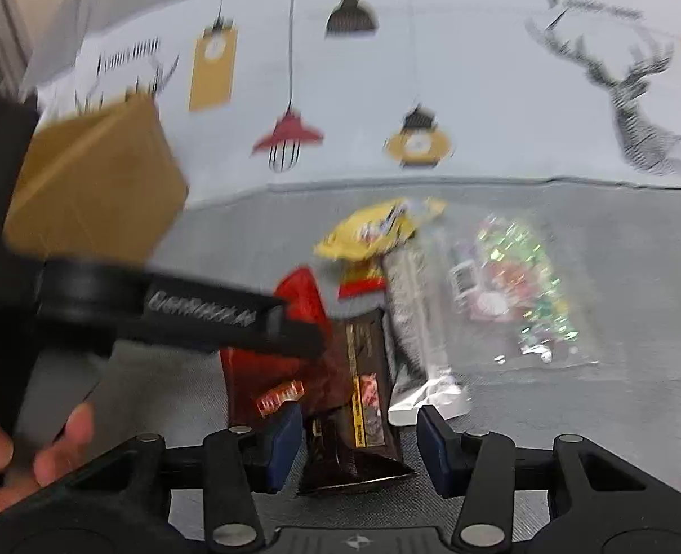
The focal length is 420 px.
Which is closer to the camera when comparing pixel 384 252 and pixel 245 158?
pixel 384 252

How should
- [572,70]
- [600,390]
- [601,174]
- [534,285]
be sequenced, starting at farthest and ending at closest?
[572,70] → [601,174] → [534,285] → [600,390]

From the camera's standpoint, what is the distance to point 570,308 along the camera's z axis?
23.6 centimetres

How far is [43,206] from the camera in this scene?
245mm

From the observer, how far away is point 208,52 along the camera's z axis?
1.475ft

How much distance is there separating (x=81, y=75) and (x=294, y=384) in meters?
0.613

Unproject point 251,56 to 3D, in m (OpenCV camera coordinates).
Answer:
(-0.105, -0.258, 0.437)

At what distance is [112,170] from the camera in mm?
317

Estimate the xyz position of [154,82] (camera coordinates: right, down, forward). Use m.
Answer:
(-0.244, -0.257, 0.472)

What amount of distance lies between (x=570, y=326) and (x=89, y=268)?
24.8 centimetres

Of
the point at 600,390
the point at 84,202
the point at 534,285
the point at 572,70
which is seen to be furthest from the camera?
the point at 572,70

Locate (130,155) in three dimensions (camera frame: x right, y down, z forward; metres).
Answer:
(-0.189, -0.112, 0.337)

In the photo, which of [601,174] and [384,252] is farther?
[601,174]

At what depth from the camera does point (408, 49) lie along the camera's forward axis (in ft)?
1.335

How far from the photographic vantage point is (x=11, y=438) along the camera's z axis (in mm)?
117

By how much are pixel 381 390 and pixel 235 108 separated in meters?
0.371

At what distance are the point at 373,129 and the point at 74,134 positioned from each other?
13.47 inches

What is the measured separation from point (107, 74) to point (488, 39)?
50.7cm

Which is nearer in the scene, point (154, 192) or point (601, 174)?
point (601, 174)

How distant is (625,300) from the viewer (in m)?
0.232

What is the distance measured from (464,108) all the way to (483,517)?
1.313ft

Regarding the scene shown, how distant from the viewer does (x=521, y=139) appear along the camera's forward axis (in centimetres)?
36.4

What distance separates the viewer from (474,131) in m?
0.376
